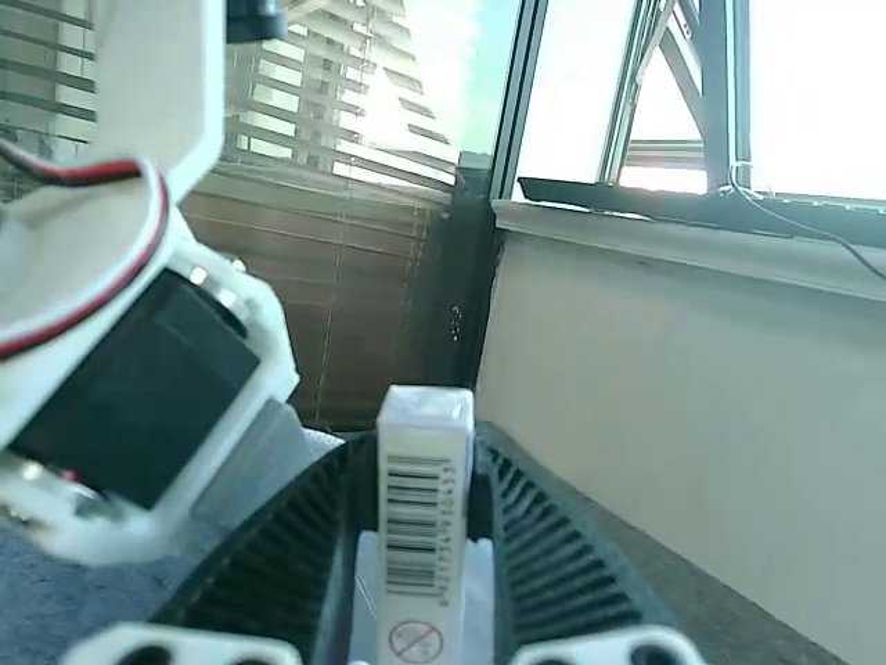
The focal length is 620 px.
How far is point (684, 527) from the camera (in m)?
0.51
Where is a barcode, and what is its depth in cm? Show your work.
Location: (422, 527)
Endpoints: (385, 524), (441, 528)
Size in pixels = sqrt((441 - 385)^2 + (528 - 524)^2) = 56 px
Real size: about 1.1 cm
Depth = focal length * real size / size in pixels = 620 * 1.1 / 56 = 12.2 cm
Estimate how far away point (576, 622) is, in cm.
8.1
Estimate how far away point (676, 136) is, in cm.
107.8
